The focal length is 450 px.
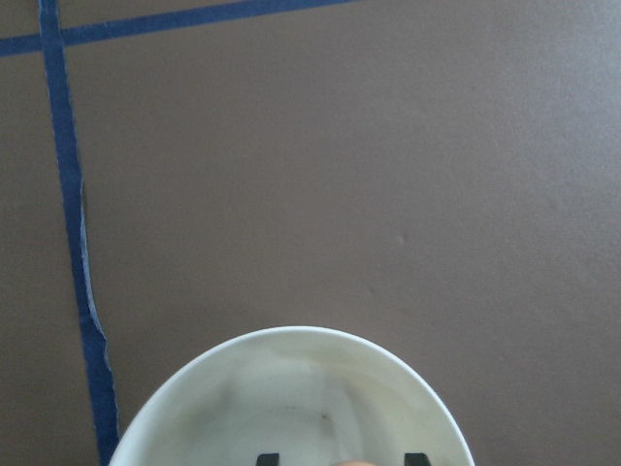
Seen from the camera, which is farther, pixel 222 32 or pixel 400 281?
pixel 222 32

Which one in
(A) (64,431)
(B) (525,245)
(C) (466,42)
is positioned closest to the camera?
(A) (64,431)

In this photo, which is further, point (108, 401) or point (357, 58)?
point (357, 58)

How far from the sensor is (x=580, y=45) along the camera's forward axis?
0.824ft

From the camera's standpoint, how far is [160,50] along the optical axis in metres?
0.23

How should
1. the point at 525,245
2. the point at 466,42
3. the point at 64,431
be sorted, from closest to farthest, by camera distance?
the point at 64,431 < the point at 525,245 < the point at 466,42

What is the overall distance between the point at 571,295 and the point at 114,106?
0.785 ft

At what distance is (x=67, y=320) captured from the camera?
20.1 centimetres

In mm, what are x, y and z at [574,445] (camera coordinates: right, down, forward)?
(119, 94, 202)

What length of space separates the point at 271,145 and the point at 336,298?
0.265ft

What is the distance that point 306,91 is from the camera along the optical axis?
0.23 m

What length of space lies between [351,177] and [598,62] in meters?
0.16

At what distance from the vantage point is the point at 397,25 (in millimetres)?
244

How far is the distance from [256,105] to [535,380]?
7.30 inches

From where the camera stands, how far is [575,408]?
0.20 m

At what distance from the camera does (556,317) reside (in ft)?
0.70

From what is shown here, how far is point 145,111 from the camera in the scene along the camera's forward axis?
0.721 ft

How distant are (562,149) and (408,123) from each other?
3.23 inches

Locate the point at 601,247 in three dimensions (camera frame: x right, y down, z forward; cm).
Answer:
(14.4, 0.6, 22.4)

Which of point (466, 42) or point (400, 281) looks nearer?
point (400, 281)

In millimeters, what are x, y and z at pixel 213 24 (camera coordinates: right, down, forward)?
(-50, -109, 234)

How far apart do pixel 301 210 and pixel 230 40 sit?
97 mm

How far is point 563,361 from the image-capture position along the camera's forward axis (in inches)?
8.25
